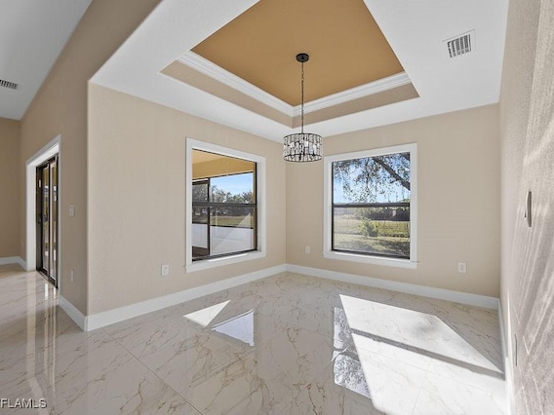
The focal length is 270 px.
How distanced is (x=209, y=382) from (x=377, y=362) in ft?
4.18

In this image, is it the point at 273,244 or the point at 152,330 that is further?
the point at 273,244

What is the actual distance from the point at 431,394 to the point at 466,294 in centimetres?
203

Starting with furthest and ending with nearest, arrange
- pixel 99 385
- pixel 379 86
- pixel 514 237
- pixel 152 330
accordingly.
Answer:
pixel 379 86 > pixel 152 330 > pixel 99 385 > pixel 514 237

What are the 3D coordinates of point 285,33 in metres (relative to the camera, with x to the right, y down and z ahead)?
(0.08, -1.60, 2.49)

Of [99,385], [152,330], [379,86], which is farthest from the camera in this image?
[379,86]

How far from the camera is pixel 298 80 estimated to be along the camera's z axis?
10.9ft

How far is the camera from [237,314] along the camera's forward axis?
3099 mm

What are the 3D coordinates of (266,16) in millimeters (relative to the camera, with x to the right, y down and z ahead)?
(-81, -1612, 2291)

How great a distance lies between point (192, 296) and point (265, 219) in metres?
1.77

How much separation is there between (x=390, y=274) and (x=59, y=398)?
12.1 feet

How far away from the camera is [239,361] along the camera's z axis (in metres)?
2.15

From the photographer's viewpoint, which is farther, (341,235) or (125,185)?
(341,235)

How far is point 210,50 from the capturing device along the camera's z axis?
110 inches

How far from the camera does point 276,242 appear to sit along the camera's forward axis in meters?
5.02

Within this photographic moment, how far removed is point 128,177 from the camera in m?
3.08

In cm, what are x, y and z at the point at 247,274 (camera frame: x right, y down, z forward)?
(-47, 108, 442)

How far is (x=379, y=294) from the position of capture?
3.67 metres

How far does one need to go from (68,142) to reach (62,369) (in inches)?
93.9

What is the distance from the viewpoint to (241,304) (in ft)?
11.2

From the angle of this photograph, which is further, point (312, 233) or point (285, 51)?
point (312, 233)

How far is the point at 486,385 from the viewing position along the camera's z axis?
5.85ft

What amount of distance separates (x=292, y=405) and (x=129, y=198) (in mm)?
2594
